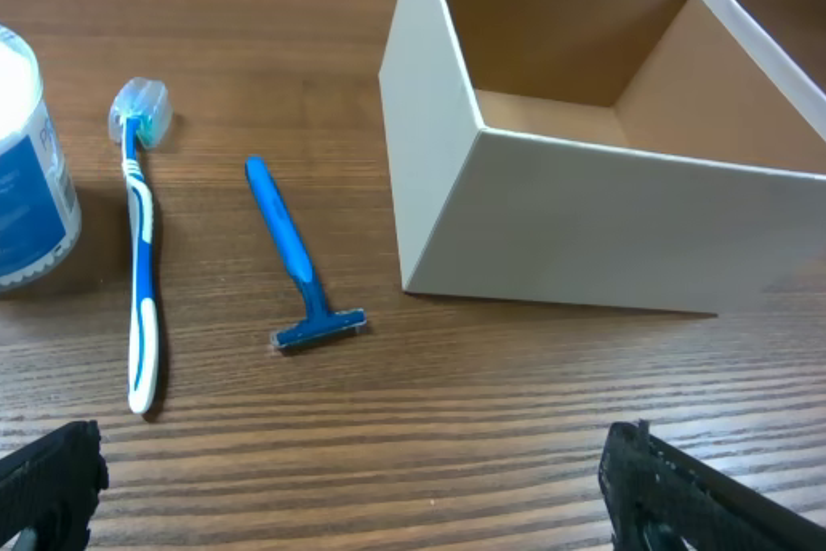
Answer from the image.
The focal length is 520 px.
Q1. In photo terms, if a rope tied to the box seen at (629, 159) is pulled rightwards, does the box seen at (629, 159) move toward the centre or away from the centre?
A1. Away from the centre

Q2. Does a leftward nudge carry the box seen at (629, 159) toward the centre or away from the centre of the image?
A2. Toward the centre

